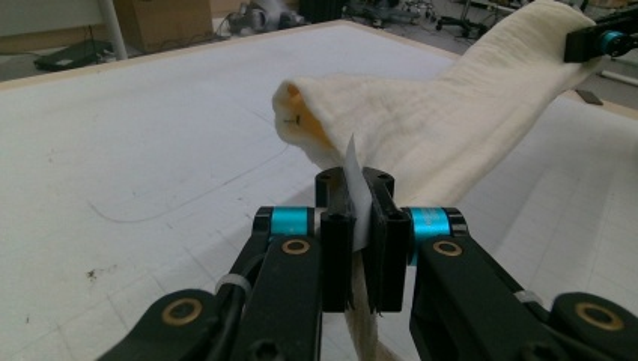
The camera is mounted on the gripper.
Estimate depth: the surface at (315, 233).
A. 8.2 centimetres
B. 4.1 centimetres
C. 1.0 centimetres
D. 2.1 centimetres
A
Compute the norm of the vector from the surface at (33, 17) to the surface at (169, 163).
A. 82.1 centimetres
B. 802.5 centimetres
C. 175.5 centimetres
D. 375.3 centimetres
C
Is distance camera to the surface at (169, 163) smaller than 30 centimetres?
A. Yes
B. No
A
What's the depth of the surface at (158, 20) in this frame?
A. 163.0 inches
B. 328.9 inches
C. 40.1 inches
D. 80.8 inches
D
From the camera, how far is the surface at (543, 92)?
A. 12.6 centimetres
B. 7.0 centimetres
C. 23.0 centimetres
C
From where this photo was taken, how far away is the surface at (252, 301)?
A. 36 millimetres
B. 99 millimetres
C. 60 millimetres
C
